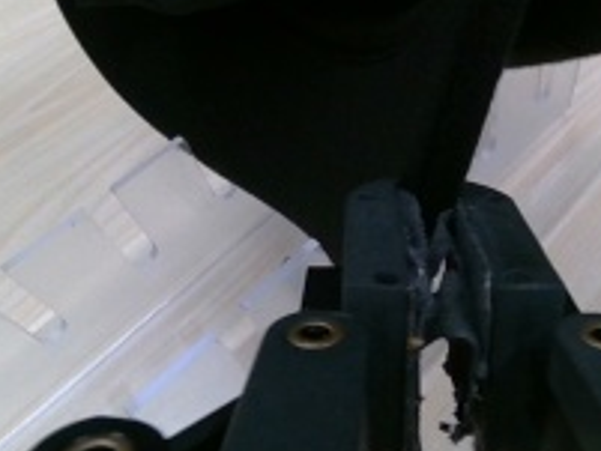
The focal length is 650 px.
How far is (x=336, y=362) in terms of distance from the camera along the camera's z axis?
7.0 centimetres

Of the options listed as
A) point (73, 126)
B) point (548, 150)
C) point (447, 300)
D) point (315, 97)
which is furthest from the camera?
point (73, 126)

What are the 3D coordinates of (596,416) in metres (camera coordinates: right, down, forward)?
(0.029, 0.019, 0.061)

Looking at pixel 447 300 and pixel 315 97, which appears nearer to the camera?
pixel 447 300

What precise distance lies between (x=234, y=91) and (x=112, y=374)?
126 millimetres

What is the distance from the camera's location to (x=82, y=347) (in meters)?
0.239

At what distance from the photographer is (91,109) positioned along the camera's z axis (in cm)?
33.7

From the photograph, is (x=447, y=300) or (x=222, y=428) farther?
(x=447, y=300)

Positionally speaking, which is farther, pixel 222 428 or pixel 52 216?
pixel 52 216

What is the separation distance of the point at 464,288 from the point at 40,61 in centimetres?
33.5

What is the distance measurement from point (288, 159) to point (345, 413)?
0.118 m

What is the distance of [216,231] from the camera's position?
0.842ft

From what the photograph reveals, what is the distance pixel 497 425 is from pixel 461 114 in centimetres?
4.5

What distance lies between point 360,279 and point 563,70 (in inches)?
8.68

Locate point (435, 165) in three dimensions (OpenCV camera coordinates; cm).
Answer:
(2.3, -1.0, 10.7)

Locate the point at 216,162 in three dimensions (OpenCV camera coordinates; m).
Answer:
(-0.025, -0.020, 0.204)

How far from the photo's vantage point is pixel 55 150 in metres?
0.323

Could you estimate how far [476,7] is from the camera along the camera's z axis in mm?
84

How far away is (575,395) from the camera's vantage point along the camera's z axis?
0.066m

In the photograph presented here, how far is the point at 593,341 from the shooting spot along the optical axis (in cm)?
7.0

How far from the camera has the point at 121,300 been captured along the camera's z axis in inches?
9.40

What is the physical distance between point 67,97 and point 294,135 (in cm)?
21.8

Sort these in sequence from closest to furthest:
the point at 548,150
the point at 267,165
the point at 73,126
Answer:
the point at 267,165 < the point at 548,150 < the point at 73,126
